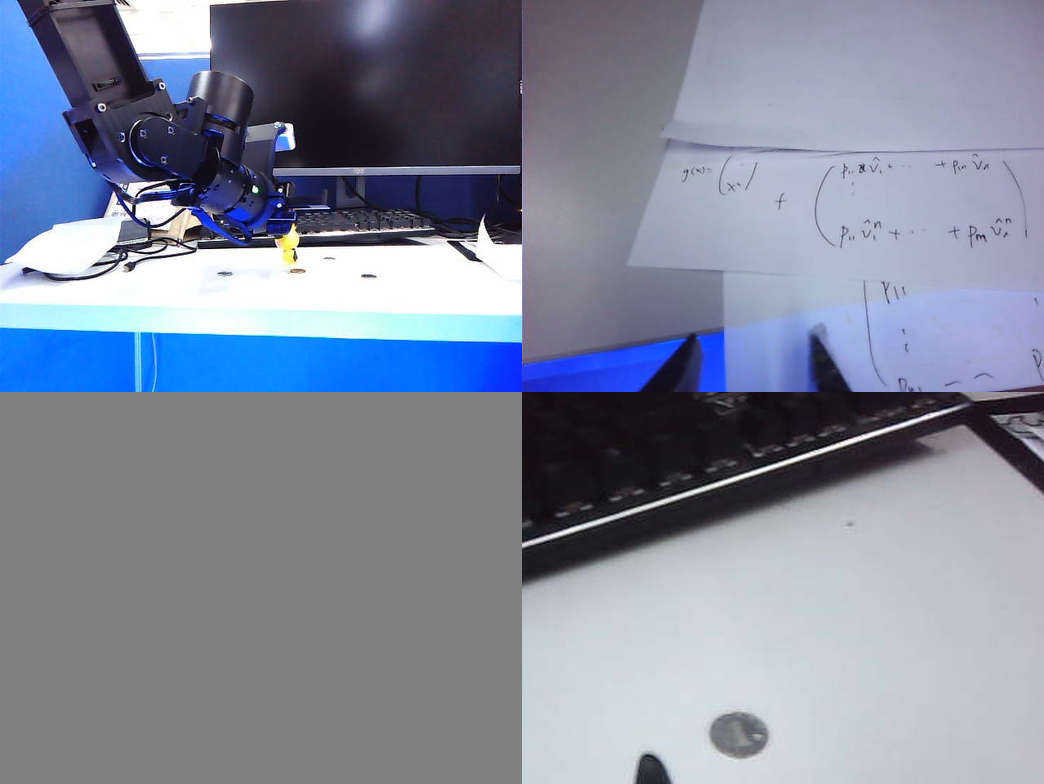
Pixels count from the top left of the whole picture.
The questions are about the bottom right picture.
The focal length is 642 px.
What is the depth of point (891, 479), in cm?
33.4
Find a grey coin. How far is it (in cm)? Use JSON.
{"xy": [741, 733], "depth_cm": 20.8}
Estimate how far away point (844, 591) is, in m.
0.27
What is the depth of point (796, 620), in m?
0.25
